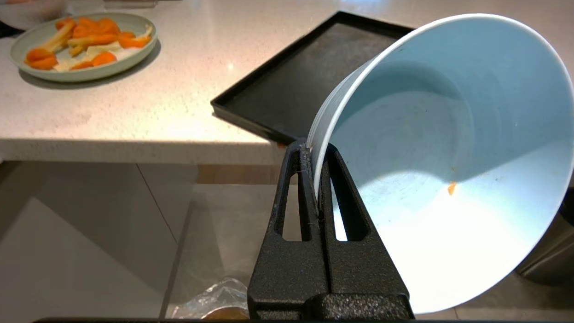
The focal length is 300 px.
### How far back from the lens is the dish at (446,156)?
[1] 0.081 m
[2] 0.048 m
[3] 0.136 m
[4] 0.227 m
4

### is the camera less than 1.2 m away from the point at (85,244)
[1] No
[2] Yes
2

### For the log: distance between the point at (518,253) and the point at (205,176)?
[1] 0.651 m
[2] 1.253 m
2

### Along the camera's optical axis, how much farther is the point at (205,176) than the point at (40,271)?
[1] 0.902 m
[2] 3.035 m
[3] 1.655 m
1

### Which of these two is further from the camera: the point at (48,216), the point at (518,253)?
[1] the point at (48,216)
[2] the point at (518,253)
1

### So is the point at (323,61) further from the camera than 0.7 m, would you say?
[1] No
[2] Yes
1

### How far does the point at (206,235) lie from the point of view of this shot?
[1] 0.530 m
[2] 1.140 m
2

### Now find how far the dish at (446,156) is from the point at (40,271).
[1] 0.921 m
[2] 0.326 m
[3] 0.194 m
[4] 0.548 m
4

